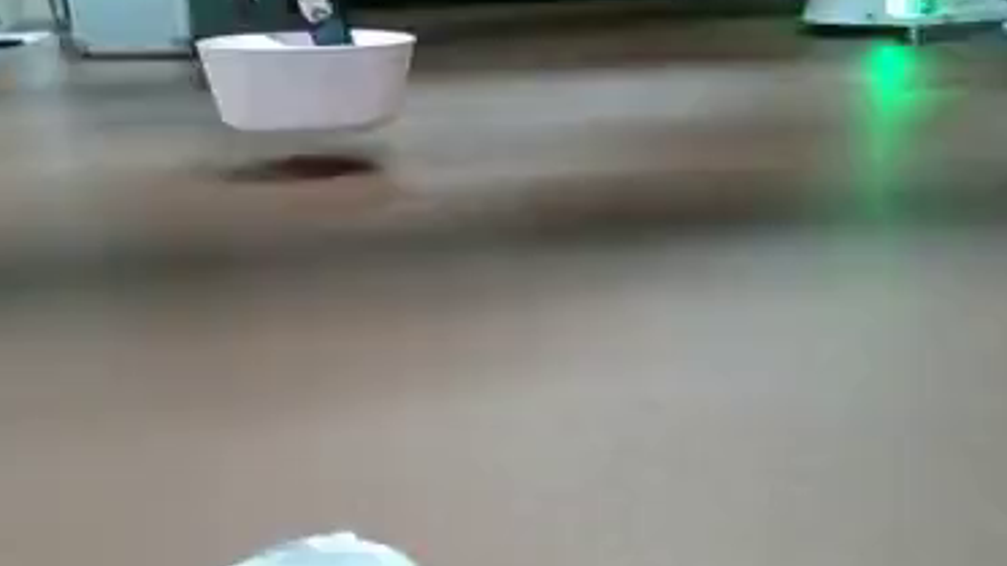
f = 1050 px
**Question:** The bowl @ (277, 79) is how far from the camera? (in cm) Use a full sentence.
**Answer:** Measured from the camera, the bowl @ (277, 79) is 53.3 cm away.

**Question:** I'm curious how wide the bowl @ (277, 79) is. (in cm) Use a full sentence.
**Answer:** The breadth of the bowl @ (277, 79) is about 4.7 cm.

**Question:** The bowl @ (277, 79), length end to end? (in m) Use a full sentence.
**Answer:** In real life, the bowl @ (277, 79) is about 0.102 m long.

